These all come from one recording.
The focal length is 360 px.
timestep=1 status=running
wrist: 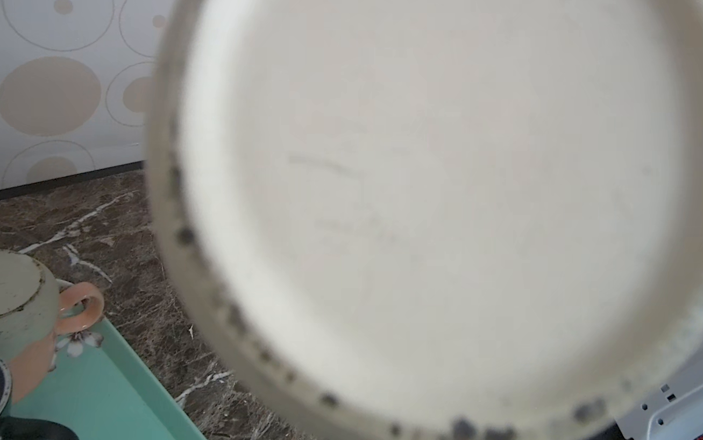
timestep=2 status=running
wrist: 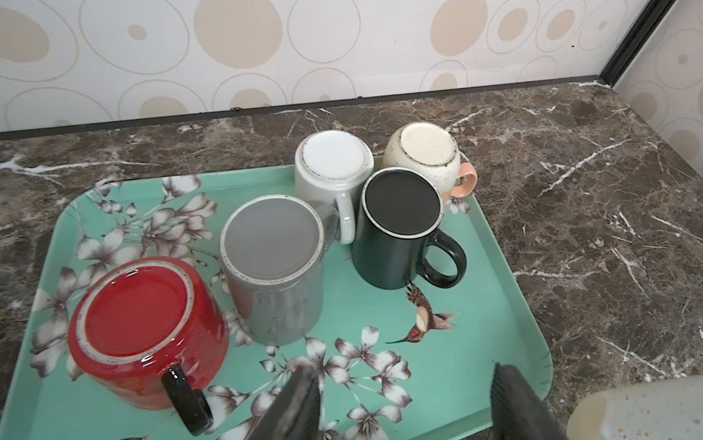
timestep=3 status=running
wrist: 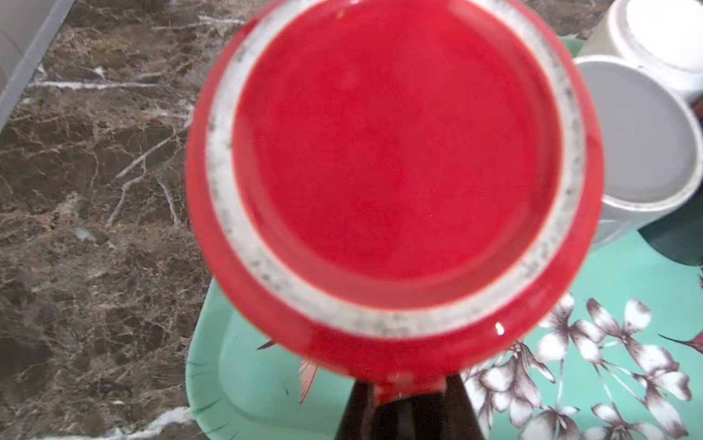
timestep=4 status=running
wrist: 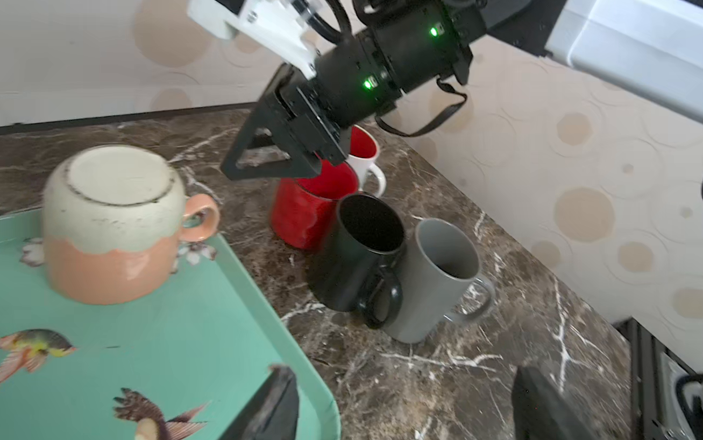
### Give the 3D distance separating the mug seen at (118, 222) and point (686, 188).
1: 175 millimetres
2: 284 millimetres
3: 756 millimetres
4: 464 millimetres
3

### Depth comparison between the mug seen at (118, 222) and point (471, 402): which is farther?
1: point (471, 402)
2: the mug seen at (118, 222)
1

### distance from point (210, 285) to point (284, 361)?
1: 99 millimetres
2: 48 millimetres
1

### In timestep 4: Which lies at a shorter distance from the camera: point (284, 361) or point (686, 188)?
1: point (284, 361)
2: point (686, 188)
1

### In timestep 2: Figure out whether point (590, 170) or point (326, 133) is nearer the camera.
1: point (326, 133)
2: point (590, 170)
1

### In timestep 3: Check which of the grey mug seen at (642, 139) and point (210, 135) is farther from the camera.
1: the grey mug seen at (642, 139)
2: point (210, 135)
1

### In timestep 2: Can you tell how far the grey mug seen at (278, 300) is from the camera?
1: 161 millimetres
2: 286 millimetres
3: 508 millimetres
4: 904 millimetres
2

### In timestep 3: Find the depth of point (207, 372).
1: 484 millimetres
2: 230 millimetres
2

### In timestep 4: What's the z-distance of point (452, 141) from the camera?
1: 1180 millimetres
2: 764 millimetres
2

